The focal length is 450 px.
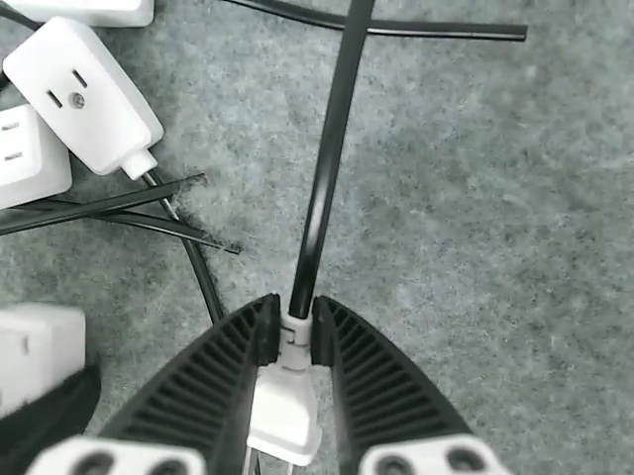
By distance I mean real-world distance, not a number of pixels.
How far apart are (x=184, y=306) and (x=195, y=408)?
10.3 centimetres

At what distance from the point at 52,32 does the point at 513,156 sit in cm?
17.1

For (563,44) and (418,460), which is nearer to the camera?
(418,460)

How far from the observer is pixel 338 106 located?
0.119m

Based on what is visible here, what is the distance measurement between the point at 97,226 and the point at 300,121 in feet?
0.307

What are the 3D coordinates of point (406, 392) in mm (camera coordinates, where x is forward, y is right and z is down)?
(93, 17, 32)

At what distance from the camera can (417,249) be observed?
0.177m

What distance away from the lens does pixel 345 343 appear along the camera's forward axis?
0.365ft

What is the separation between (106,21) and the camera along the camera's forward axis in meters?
0.170

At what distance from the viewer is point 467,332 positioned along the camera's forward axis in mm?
178

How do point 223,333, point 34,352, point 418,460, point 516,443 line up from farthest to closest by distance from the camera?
point 516,443 > point 34,352 > point 223,333 > point 418,460

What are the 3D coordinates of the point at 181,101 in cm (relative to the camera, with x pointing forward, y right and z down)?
(17.8, -5.8, -5.5)

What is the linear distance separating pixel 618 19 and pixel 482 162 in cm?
7.4

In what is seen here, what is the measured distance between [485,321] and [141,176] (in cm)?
14.8

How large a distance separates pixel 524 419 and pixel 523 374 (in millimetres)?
18

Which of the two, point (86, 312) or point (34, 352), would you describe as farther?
point (86, 312)

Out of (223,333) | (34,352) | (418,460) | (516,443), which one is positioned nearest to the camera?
(418,460)

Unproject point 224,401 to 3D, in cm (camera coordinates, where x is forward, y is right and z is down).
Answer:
(8.9, -2.0, 3.2)

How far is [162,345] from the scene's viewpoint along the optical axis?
0.185m

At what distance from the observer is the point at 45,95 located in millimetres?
157

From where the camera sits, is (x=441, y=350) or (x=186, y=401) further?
(x=441, y=350)

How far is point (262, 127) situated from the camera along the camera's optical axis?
177mm

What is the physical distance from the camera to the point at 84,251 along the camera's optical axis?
0.605 feet
